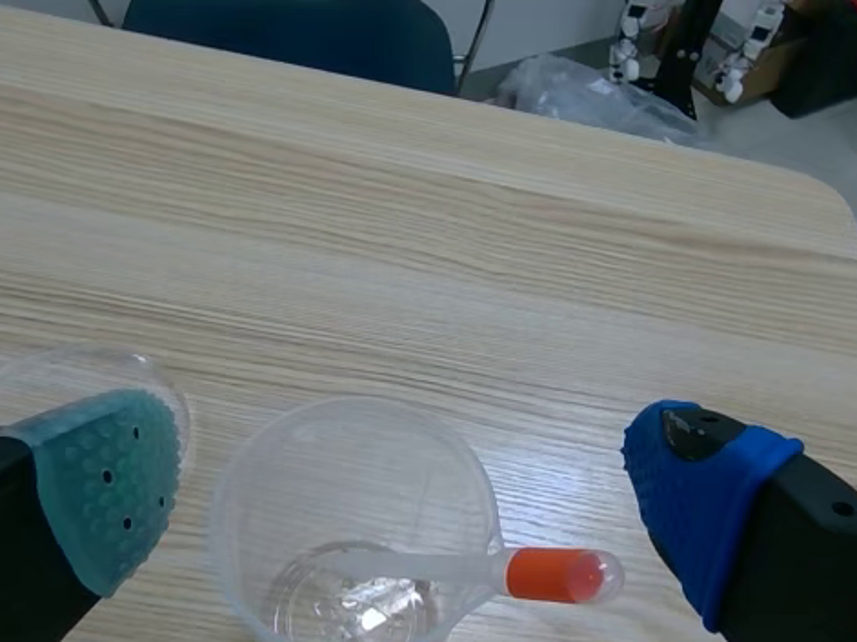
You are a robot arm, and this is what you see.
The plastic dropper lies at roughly 17 cm from the camera.
